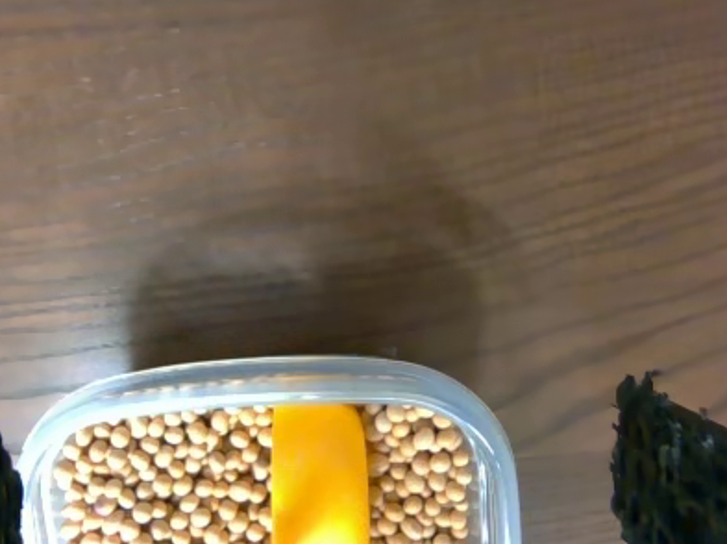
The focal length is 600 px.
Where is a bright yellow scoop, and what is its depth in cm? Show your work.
Position in the image: (320, 454)
Opposite edges: (272, 494), (367, 494)
Size in pixels = 367 - 272 = 95 px
Actual size ≈ 3.0 cm
Depth = focal length * actual size / size in pixels = 600 * 3.0 / 95 = 18.9 cm
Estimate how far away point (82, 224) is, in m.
0.25
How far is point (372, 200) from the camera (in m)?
0.24
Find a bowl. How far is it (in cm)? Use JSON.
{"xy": [348, 380], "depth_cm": 18.4}
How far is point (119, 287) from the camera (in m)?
0.25
